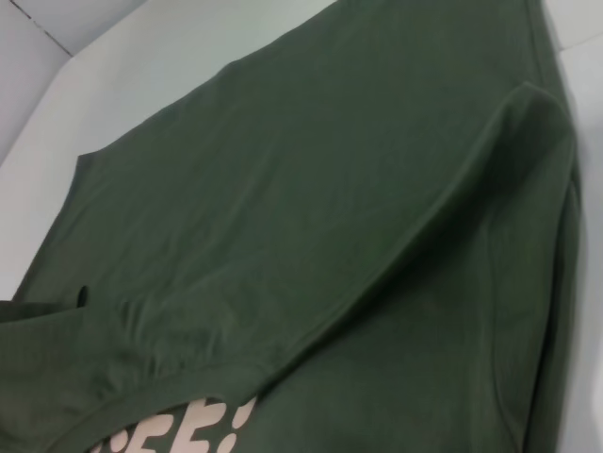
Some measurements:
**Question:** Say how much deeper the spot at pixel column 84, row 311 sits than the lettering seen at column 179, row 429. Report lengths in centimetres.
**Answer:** about 15.0 centimetres

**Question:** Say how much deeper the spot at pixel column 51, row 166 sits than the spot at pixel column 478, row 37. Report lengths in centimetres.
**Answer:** about 40.7 centimetres

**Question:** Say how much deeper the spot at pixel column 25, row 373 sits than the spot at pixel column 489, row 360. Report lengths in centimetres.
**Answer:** about 23.2 centimetres

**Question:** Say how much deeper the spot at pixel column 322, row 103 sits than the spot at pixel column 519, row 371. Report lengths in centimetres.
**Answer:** about 21.2 centimetres

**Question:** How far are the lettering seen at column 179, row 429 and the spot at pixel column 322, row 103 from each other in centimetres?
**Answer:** about 24.9 centimetres

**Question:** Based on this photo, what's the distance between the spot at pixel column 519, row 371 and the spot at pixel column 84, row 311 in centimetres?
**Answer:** about 35.7 centimetres

